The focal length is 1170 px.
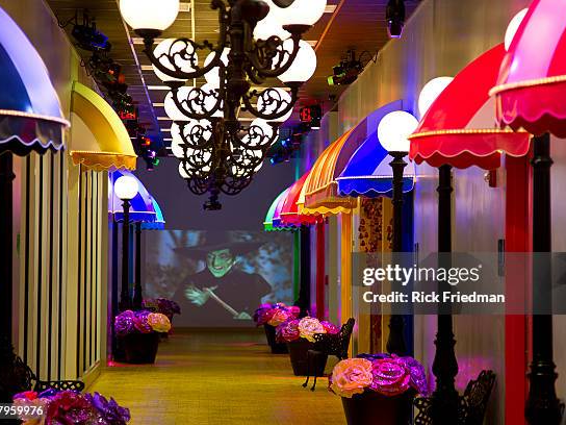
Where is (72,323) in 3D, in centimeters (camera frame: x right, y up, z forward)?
(-239, -126, 1326)

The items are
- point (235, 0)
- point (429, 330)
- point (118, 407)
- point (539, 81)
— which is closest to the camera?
point (539, 81)

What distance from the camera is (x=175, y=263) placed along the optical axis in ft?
94.6

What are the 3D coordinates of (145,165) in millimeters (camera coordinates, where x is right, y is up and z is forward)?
(-3378, 1160, 28609)

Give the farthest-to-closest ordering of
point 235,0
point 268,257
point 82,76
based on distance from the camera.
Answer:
point 268,257 → point 82,76 → point 235,0

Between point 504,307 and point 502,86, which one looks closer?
point 502,86

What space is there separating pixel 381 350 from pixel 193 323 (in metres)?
14.7

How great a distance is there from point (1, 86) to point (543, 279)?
255cm

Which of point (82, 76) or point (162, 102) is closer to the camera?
point (82, 76)

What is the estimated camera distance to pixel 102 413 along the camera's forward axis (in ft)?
23.7

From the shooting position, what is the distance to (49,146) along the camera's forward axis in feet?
18.1

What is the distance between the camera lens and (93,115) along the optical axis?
1224cm

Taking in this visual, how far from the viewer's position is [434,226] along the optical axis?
10.6 m

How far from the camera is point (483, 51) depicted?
28.0ft

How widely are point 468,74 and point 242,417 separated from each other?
6325 mm

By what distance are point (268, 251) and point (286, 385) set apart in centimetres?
1355

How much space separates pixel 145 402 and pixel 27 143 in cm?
843

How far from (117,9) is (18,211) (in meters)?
3.16

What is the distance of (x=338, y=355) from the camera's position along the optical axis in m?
13.9

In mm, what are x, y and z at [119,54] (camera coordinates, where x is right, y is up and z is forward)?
(-2006, 1929, 14292)

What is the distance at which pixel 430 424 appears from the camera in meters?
7.84

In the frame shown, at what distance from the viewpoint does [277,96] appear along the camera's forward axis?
29.7ft

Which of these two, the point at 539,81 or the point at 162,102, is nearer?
the point at 539,81
